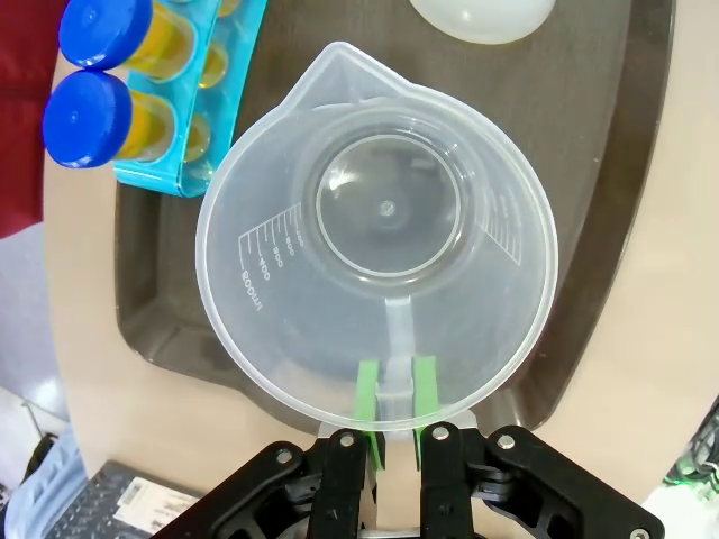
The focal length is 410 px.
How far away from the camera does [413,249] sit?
8.29 inches

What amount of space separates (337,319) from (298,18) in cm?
16.0

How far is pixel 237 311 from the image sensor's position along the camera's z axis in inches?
4.52

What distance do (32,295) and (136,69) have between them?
177.7 cm

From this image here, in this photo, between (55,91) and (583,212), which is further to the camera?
(583,212)

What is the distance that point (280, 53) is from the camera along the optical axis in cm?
19.5

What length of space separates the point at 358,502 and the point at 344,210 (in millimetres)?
151

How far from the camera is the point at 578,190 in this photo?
21.4 cm

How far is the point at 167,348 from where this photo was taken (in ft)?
0.801

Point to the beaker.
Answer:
[382, 225]

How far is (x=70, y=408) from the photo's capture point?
300 mm

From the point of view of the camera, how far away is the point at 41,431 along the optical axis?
1604 mm

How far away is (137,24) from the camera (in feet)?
0.320

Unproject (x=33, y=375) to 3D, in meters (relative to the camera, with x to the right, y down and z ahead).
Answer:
(-1.595, 0.482, 1.471)

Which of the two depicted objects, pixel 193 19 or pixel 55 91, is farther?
pixel 193 19

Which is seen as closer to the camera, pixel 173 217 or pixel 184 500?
pixel 173 217

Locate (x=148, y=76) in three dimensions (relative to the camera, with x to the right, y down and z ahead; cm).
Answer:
(-9.0, -8.4, 14.1)

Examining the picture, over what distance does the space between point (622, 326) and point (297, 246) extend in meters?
0.232
